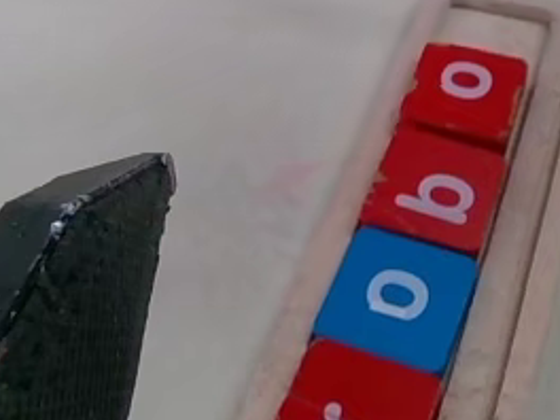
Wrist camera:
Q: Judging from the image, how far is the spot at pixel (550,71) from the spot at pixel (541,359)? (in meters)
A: 0.09 meters
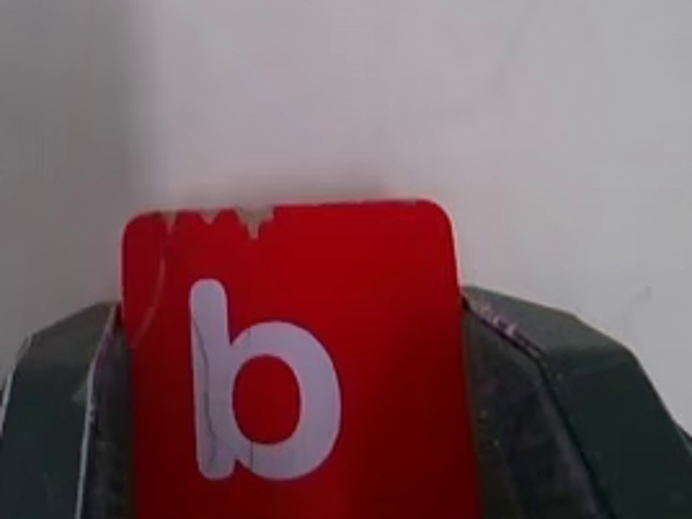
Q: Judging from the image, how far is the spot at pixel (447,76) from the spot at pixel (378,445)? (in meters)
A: 0.04 meters
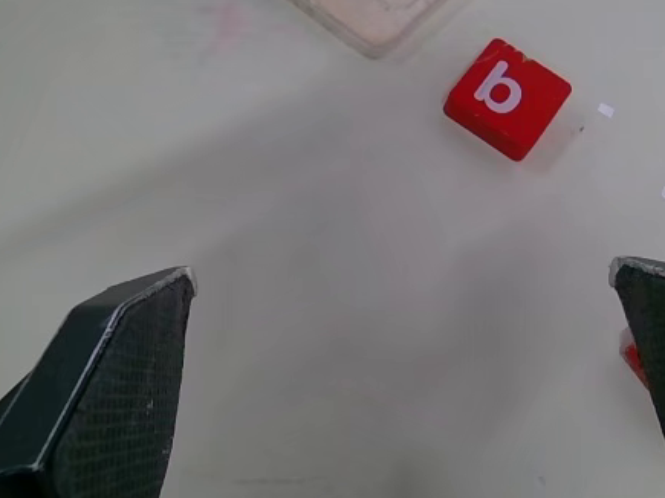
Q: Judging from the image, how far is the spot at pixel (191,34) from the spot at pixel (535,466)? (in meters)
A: 0.17 meters
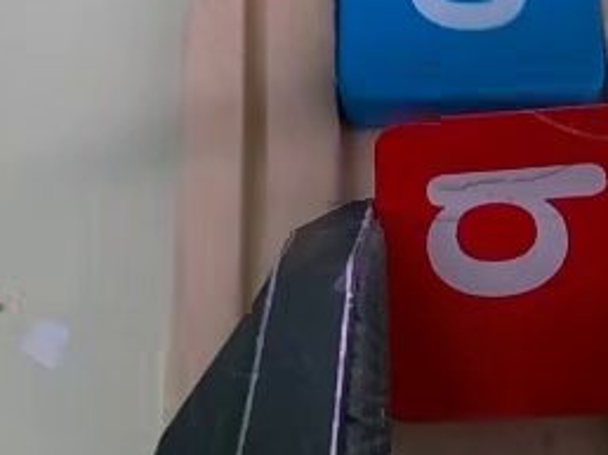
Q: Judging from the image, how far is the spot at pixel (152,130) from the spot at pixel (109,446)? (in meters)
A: 0.04 meters
